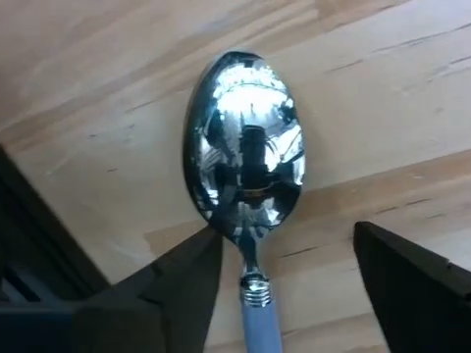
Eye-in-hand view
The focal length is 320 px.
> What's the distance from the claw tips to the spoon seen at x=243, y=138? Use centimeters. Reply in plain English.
Distance from the claw tips to the spoon is estimated at 4.4cm.
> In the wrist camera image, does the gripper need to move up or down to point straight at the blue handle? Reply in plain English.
In the wrist camera frame, the gripper points at the blue handle by going down.
